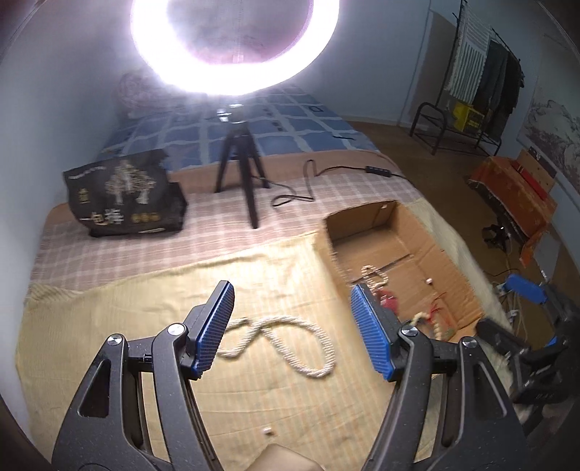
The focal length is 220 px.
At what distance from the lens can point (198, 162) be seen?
1.720 feet

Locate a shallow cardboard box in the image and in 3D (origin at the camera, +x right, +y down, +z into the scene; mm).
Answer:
(395, 232), at (193, 7, 380)

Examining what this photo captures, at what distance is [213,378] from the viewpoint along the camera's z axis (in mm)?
211

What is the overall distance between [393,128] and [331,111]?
4.017 feet

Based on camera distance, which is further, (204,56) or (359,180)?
(359,180)

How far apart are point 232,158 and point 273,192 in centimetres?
19.1

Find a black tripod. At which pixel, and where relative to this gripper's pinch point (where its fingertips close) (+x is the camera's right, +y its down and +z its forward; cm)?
[244, 173], offset (-7.3, -12.3, 21.4)

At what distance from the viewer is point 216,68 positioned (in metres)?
0.221

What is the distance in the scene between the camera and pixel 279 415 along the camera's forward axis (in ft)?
0.619

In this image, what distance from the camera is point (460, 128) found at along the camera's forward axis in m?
1.470

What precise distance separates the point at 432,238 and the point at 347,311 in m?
0.181

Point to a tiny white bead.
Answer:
[268,431]

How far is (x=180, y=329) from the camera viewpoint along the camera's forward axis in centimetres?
7.2

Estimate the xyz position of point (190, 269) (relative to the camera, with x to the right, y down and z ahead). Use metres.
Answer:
(-0.149, 0.060, 0.306)

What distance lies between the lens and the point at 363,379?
0.729ft

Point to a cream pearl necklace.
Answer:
[290, 339]

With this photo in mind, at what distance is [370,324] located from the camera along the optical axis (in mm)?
85

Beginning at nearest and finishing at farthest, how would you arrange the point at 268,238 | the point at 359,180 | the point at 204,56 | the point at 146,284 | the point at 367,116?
the point at 204,56, the point at 146,284, the point at 268,238, the point at 359,180, the point at 367,116

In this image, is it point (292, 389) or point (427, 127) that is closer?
point (292, 389)

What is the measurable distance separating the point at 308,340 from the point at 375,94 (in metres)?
2.008

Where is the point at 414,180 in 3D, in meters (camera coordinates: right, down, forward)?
(0.762, -0.294, 1.202)

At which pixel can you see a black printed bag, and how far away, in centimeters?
(123,196), 28.7 centimeters
